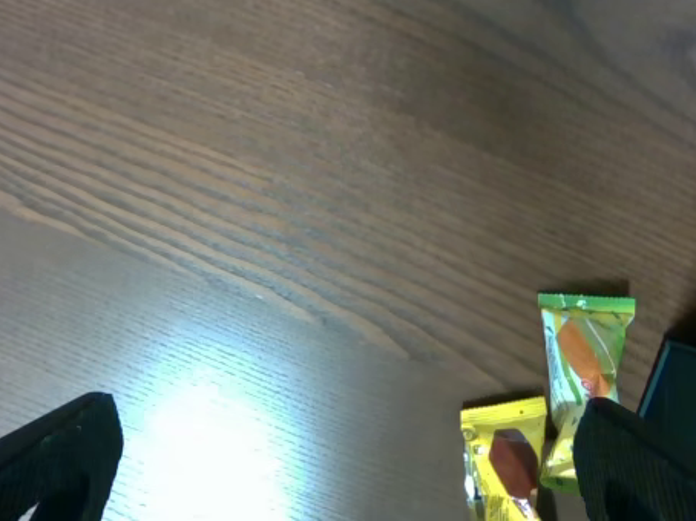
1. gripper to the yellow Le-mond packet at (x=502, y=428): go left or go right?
right
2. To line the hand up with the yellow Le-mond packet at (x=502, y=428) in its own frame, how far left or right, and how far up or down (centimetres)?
right 9.9 centimetres, down 16.7 centimetres
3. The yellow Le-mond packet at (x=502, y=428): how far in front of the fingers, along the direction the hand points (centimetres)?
15.8 centimetres
